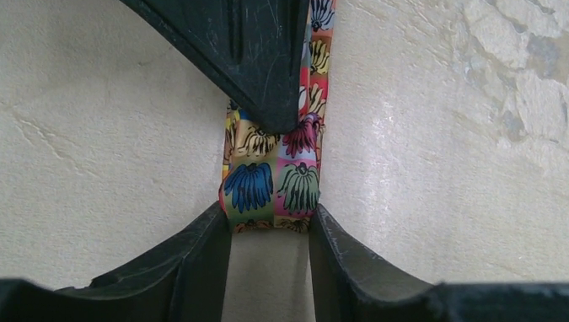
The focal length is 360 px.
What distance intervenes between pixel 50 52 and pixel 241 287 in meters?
0.131

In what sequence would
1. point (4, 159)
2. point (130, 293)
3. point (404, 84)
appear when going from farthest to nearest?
point (404, 84) → point (4, 159) → point (130, 293)

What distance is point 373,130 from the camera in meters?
0.170

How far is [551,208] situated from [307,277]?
0.125 m

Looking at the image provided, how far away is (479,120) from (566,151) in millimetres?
49

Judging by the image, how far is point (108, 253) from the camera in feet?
0.488

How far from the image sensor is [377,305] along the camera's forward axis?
1.73 inches

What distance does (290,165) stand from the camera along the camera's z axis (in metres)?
0.136

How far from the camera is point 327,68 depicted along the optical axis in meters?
0.164

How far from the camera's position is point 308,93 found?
0.501 feet

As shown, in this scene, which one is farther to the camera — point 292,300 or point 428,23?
point 428,23

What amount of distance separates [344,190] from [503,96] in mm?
97

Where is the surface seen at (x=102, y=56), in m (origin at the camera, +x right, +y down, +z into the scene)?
(-0.081, -0.046, 0.160)

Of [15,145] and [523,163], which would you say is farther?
[523,163]

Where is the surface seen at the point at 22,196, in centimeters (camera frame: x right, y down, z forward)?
(-10.6, 1.4, 14.7)

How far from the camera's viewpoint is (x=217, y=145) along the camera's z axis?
0.160m

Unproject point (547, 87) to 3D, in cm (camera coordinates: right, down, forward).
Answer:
(13.7, -3.8, 18.5)

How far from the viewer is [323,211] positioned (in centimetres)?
13.1

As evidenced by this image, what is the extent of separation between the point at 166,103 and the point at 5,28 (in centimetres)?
7.6

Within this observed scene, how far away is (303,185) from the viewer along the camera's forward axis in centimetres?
13.5

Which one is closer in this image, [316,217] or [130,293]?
[130,293]

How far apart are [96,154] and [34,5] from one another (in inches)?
2.90

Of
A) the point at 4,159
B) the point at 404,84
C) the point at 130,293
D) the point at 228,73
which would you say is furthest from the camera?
the point at 404,84
